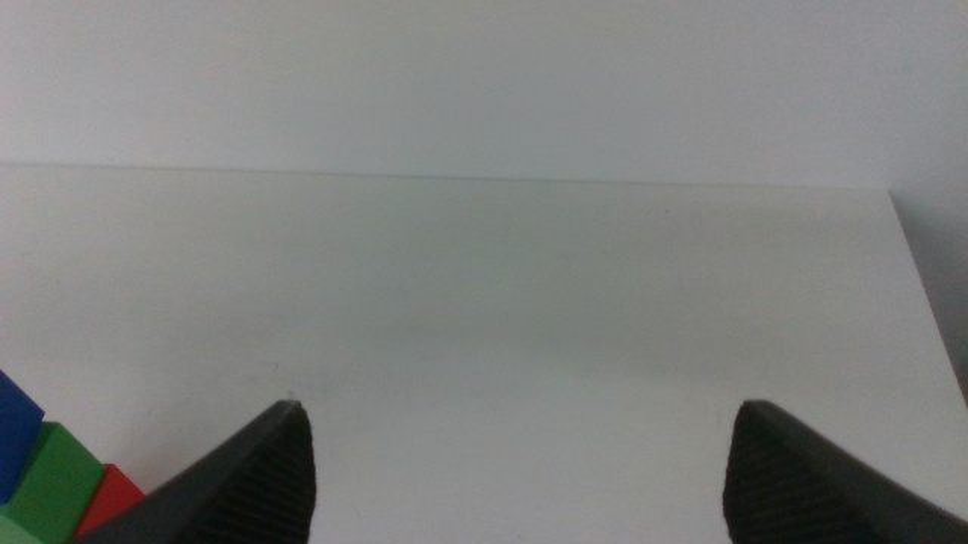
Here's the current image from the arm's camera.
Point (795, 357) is 0 millimeters above the table.
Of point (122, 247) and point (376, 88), point (376, 88) is higher.
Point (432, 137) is 38 millimeters above the table.
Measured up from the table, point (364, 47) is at 124 millimeters.
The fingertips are 295 millimeters off the table.
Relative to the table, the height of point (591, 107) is 75 millimeters.
